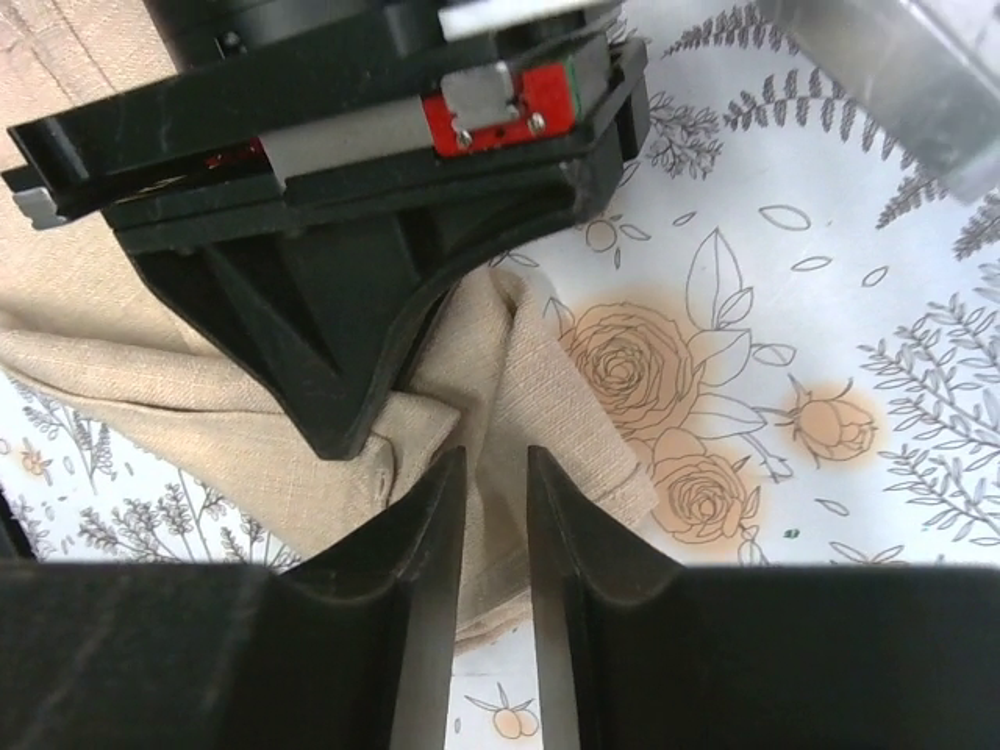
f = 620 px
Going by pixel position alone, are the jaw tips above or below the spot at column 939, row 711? Above.
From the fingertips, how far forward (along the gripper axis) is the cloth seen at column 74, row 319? 70 millimetres forward.
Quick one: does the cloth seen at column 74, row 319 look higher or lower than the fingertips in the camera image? Higher.
